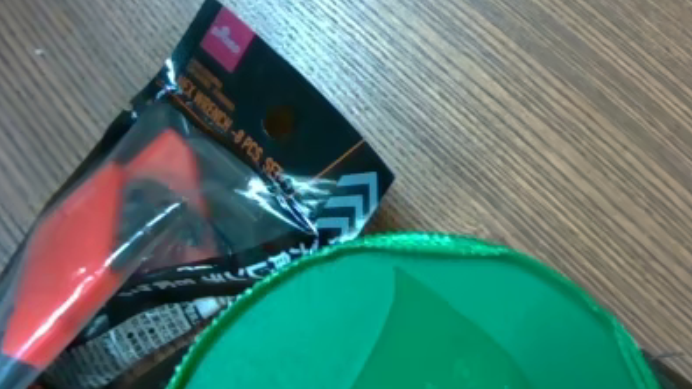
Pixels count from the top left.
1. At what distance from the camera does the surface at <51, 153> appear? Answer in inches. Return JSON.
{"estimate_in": 6.9}
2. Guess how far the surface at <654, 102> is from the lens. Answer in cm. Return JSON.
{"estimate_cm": 15.9}
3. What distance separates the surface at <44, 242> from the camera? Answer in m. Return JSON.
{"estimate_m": 0.145}
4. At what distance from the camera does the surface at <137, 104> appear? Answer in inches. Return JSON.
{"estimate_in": 6.6}
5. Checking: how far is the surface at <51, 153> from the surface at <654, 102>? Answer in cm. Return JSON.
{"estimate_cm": 17.8}
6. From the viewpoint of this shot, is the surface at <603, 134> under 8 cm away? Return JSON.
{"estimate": false}
